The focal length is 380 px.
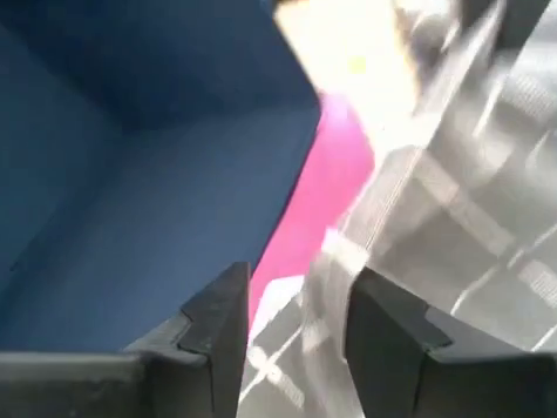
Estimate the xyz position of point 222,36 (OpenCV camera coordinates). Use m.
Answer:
(-0.038, -0.116, 0.256)

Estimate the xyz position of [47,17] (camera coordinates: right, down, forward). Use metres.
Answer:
(-0.189, -0.157, 0.299)

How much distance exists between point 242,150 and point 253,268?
98 mm

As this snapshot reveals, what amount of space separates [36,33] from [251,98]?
205 millimetres

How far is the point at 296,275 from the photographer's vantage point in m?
0.22

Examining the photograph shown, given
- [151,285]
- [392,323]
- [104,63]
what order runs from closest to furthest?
1. [392,323]
2. [151,285]
3. [104,63]

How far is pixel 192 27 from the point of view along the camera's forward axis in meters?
0.26

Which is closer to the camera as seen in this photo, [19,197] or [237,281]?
[237,281]

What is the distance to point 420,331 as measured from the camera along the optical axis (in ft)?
0.22

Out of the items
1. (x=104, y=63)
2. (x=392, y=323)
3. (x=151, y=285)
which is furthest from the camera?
(x=104, y=63)

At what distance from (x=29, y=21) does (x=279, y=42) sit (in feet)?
0.74

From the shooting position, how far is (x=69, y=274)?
0.982 ft

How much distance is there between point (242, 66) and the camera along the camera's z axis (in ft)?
0.88

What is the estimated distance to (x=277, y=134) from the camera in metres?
0.28

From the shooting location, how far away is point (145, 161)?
34.1cm

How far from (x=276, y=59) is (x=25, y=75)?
25.0cm

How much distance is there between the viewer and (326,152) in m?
0.26

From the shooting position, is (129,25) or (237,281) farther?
(129,25)

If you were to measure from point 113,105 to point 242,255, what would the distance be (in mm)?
230

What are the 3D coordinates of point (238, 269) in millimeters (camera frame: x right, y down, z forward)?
(-10, 16, 97)

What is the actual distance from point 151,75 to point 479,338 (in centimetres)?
31.3

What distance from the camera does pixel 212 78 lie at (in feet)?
0.94

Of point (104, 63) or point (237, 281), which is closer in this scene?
point (237, 281)
